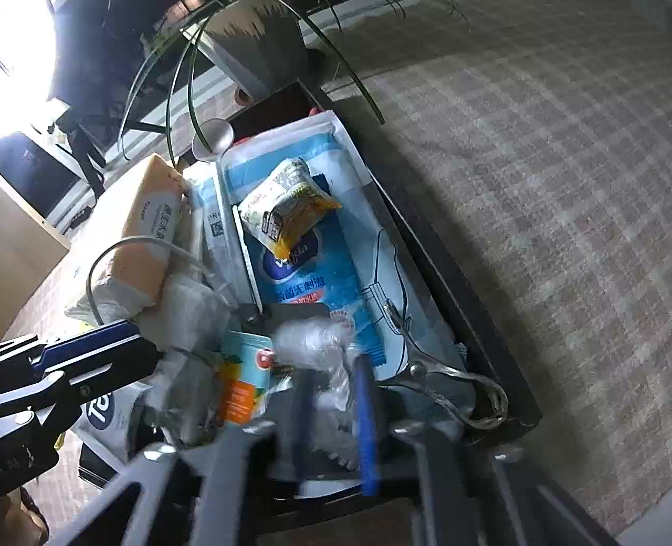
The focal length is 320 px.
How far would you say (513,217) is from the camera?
211 millimetres

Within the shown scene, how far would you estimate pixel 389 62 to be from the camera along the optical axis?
32.5 cm

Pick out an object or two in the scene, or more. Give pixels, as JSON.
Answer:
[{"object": "metal clip", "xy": [437, 374]}, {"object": "crumpled clear plastic bag", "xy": [317, 342]}]

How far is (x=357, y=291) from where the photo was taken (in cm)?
16.6

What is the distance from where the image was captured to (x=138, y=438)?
0.139 m

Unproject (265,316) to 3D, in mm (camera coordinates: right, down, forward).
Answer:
(-36, 23, 165)

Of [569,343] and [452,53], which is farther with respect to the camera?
[452,53]

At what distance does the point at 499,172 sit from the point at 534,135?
6.3 cm

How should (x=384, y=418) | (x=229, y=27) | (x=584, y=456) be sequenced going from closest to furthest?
(x=384, y=418) → (x=584, y=456) → (x=229, y=27)

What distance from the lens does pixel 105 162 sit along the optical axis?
447mm

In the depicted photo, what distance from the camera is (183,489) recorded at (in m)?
0.054

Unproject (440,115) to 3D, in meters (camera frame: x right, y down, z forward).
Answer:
(0.098, -0.147, 0.268)

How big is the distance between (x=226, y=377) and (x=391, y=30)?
465mm

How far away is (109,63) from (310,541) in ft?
2.031

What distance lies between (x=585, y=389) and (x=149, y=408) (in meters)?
0.260

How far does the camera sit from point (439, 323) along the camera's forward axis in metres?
0.153

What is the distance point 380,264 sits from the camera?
16.9 centimetres

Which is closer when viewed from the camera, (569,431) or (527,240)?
(569,431)
